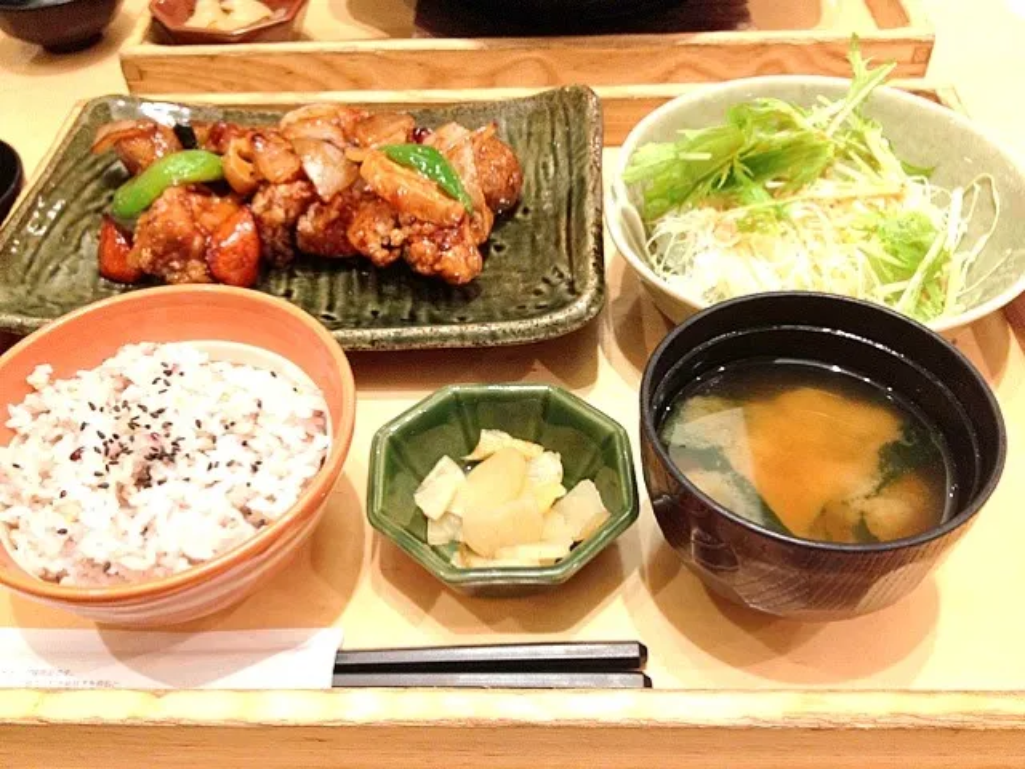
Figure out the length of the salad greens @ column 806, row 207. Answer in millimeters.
End to end, the salad greens @ column 806, row 207 spans about 136 millimeters.
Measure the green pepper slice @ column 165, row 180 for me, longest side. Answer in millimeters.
At full length, the green pepper slice @ column 165, row 180 measures close to 46 millimeters.
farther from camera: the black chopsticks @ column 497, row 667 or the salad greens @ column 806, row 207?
Between the black chopsticks @ column 497, row 667 and the salad greens @ column 806, row 207, the greater distance from the camera belongs to the salad greens.
